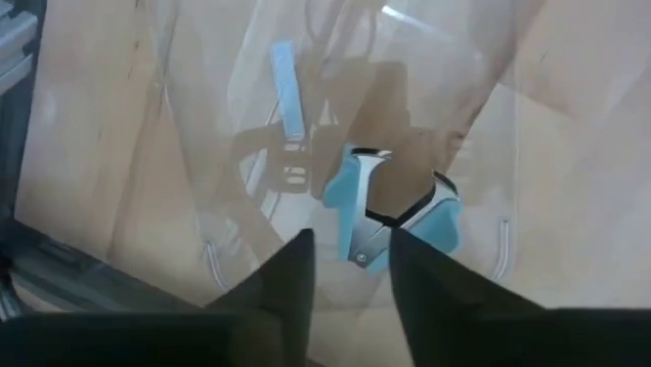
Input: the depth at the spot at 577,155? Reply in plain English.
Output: Its depth is about 0.131m.
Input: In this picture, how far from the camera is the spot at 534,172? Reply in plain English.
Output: It's roughly 0.134m from the lens.
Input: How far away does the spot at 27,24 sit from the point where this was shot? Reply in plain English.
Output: About 0.143m.
